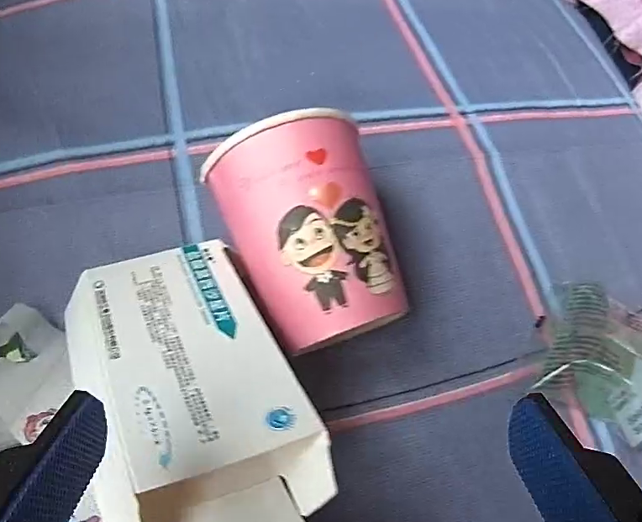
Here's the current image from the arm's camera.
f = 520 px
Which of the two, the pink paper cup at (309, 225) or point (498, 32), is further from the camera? point (498, 32)
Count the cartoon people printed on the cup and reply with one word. Two
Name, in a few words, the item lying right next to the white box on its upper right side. The pink paper cup
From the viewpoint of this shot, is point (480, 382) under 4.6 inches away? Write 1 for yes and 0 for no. 0
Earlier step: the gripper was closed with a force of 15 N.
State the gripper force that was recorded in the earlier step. The recorded gripper force was 15 N.
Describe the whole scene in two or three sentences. A pink paper cup with a cartoon couple on it lies on a blue-grey cloth with pink and light blue stripes, beside an open white box with printed text. Crumpled, clear-looking packaging is at the right edge, and more packaging is partly visible at the left. Two dark blue gripper fingers reach in from the lower corners.
